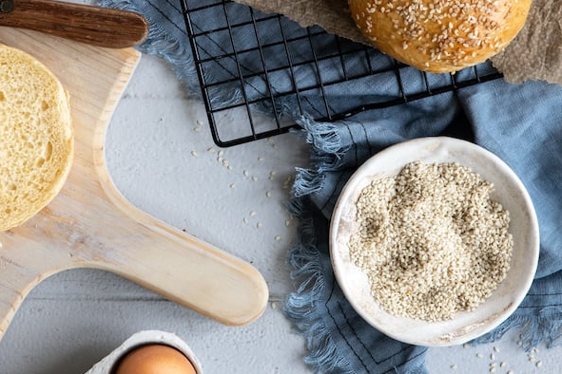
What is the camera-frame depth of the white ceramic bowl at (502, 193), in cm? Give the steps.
Edges: (328, 241), (540, 241)
Physical size parallel to the image plane ~ 11.7 cm
Size in pixels = 540 - 328 = 212 px
Focal length ~ 1720 px
Distance = focal length * physical size / size in pixels = 1720 * 11.7 / 212 = 94.9 cm
